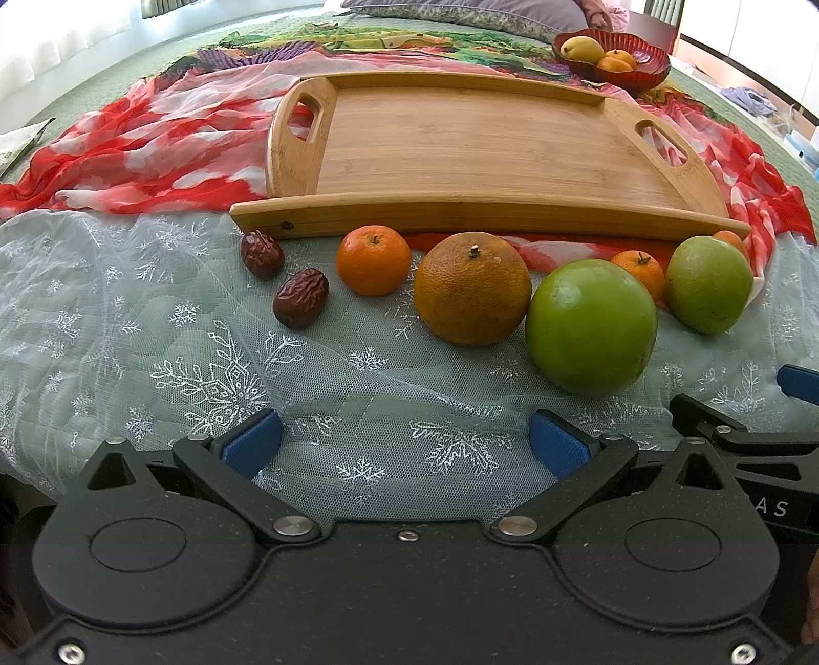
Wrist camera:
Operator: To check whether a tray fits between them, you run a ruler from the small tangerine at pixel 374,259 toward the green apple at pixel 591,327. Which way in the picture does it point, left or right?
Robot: Right.
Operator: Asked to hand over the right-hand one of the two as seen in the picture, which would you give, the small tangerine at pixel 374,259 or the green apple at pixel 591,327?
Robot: The green apple.
